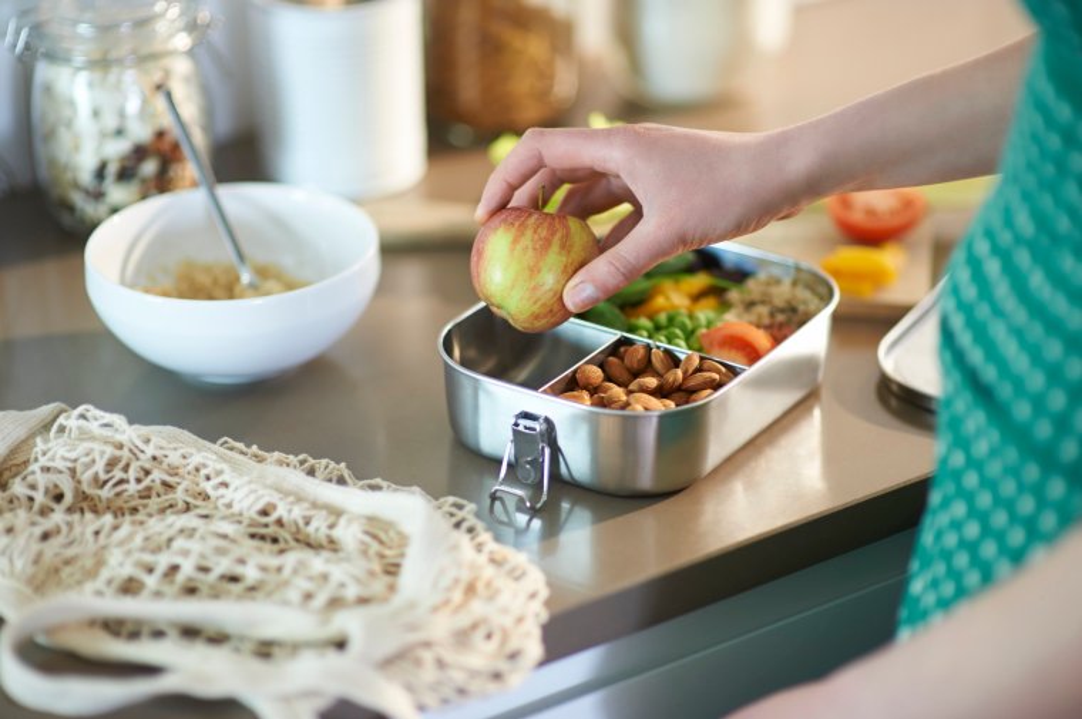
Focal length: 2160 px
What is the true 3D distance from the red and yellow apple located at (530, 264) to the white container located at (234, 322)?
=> Close to 0.160 m.
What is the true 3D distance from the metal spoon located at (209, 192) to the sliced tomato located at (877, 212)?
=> Close to 0.396 m.
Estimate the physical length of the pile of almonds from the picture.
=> It's about 0.086 m long.
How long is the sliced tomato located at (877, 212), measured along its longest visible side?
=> Looks like 0.056 m.
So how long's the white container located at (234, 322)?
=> I'd guess 0.155 m.
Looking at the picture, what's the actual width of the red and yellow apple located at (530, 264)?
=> It's about 0.060 m across.
